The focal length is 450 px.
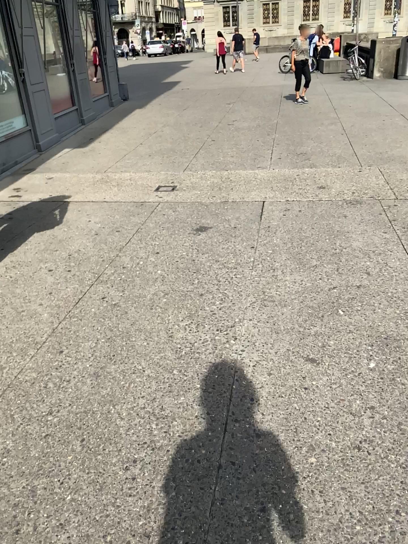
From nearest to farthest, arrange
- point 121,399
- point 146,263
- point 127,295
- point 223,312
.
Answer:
1. point 121,399
2. point 223,312
3. point 127,295
4. point 146,263

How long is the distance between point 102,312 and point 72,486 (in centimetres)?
124

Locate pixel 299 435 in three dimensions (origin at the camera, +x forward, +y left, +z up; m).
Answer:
(1.87, -0.40, -0.70)

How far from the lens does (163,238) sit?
385 centimetres

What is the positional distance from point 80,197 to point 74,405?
3294mm

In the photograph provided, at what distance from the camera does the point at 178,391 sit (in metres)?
2.15

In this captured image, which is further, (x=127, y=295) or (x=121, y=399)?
(x=127, y=295)

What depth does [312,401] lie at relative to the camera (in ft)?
6.72

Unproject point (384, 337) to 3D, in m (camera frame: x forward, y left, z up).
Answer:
(2.43, -0.97, -0.38)

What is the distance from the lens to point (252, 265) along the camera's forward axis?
3.30m

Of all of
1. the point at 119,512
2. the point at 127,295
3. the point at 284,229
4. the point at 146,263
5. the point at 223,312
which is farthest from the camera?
the point at 284,229

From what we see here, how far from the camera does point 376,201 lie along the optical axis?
4.32m

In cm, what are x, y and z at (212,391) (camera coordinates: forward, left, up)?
(214, -4, -59)

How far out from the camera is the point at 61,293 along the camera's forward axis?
3.08 metres

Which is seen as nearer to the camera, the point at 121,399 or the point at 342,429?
the point at 342,429

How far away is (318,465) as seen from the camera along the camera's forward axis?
1.74 meters

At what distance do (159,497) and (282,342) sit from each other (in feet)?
3.57

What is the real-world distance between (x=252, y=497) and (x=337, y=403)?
0.62 meters

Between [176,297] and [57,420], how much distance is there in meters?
1.15

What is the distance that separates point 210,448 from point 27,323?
1.49 metres

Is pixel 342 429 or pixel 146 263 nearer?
pixel 342 429

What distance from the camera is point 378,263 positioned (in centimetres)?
320

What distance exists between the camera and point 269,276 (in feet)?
10.3
